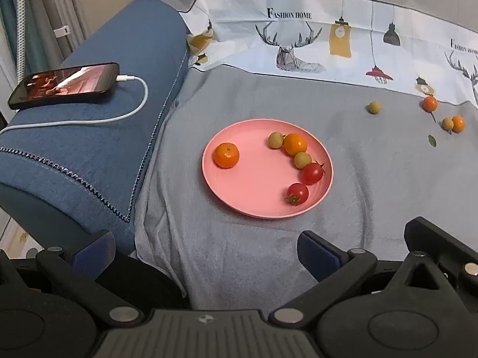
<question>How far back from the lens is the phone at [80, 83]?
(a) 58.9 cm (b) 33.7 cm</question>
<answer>b</answer>
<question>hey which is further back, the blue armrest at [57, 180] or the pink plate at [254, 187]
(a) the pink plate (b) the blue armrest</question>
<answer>a</answer>
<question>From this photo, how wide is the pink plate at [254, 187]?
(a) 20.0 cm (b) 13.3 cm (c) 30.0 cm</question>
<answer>a</answer>
